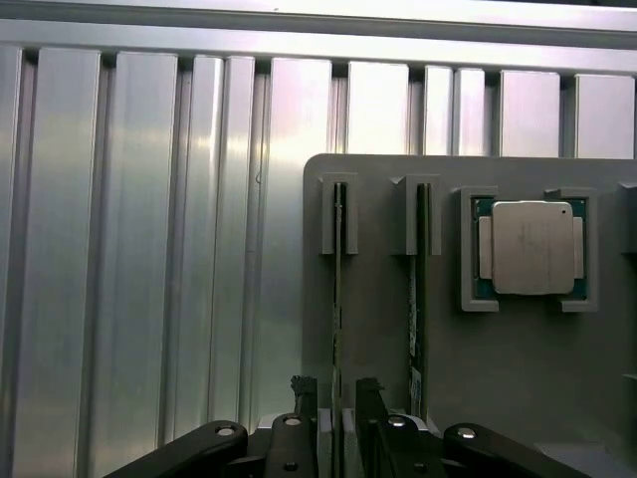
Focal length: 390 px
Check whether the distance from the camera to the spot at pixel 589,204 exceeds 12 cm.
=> Yes.
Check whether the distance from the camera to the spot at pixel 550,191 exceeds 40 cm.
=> No.
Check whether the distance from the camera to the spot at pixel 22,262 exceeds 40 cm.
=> No.
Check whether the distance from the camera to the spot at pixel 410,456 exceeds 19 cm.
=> No.
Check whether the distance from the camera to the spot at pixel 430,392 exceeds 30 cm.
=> No.
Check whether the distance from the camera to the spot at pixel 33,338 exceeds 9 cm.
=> Yes.
